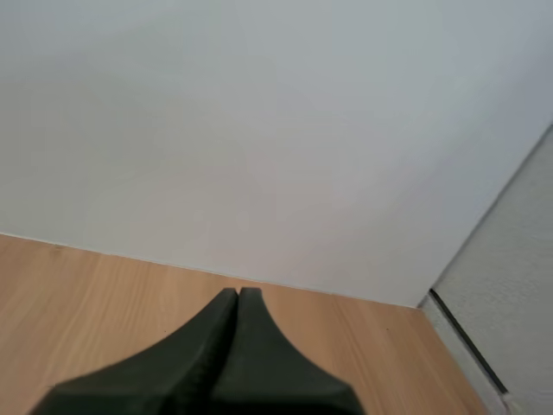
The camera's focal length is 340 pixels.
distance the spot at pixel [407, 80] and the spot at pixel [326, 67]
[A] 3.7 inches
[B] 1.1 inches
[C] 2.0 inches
A
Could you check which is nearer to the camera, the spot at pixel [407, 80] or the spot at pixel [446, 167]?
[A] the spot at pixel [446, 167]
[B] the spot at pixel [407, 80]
B
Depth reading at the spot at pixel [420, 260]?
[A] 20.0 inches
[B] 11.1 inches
A
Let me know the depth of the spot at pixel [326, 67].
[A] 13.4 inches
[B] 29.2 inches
A
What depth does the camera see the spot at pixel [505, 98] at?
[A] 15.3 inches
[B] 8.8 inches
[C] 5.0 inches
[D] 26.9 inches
A
